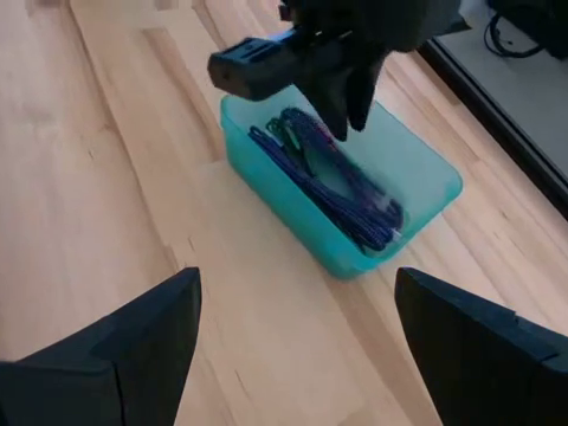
camera depth of the spot at pixel (333, 206)	33.8cm
foreground pick, the spot at pixel (490, 331) vs the spot at pixel (357, 195)	the spot at pixel (490, 331)
farther from lens, the spot at pixel (69, 143) or the spot at pixel (224, 72)	the spot at pixel (69, 143)
the spot at pixel (475, 251) depth estimate	36.8cm
